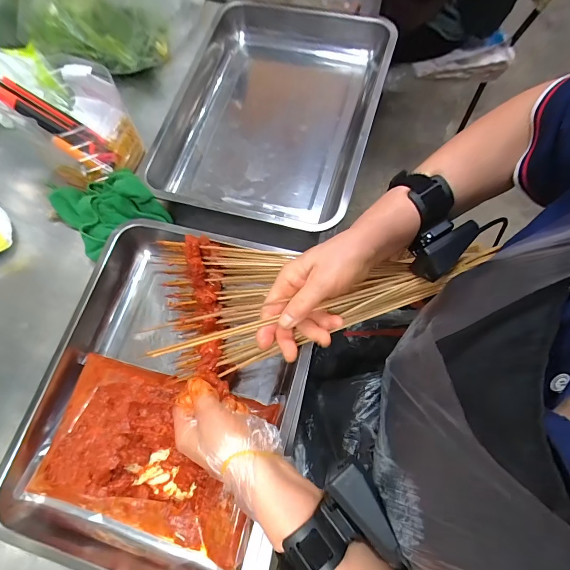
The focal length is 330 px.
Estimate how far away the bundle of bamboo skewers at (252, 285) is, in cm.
35.2
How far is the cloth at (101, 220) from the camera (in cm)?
45.9
